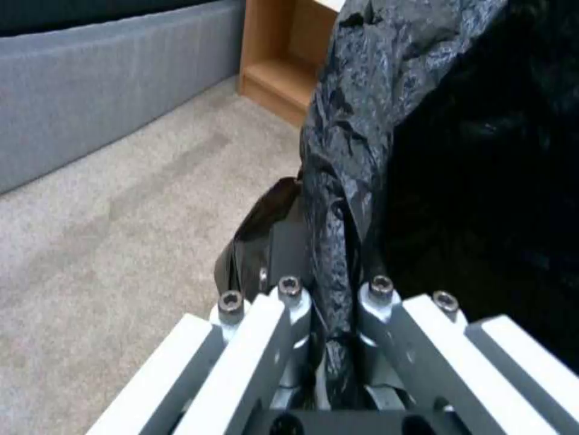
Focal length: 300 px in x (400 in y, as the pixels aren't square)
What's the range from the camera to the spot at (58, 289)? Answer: It's about 44.0 cm away.
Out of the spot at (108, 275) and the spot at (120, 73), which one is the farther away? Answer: It's the spot at (120, 73).
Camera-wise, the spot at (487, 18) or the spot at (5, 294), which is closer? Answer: the spot at (487, 18)
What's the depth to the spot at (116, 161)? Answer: 63.4 cm, roughly.
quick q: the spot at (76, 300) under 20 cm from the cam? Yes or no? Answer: no
